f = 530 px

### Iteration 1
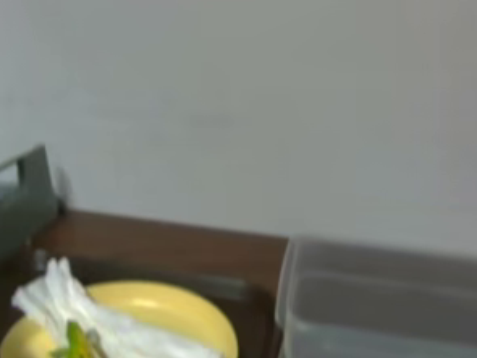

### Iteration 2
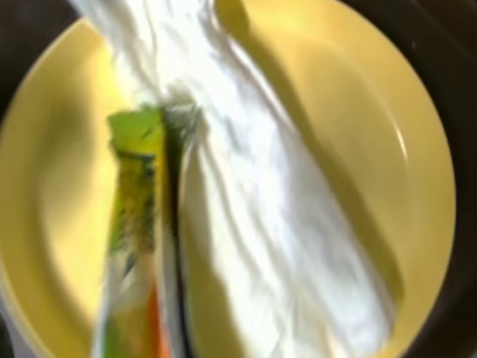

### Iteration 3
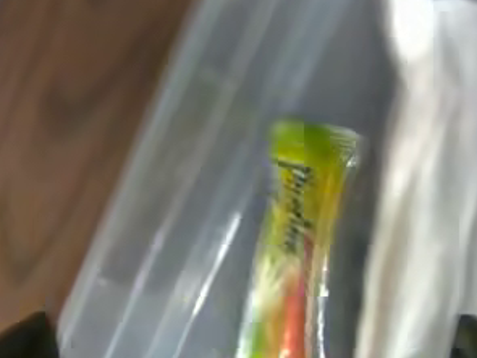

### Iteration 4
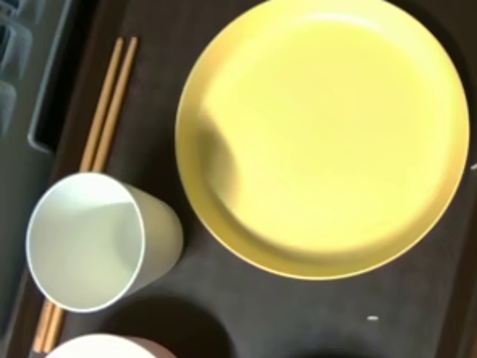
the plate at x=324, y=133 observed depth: 13.6 inches
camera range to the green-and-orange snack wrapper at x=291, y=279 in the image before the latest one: 9.0 inches
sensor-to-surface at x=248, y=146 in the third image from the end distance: 8.2 inches
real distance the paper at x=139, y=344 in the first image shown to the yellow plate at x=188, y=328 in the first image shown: 2.3 inches
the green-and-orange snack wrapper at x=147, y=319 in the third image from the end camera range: 7.9 inches
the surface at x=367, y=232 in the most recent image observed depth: 13.0 inches
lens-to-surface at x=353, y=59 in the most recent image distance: 13.5 inches
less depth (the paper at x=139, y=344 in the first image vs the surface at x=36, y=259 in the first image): The paper at x=139, y=344 in the first image
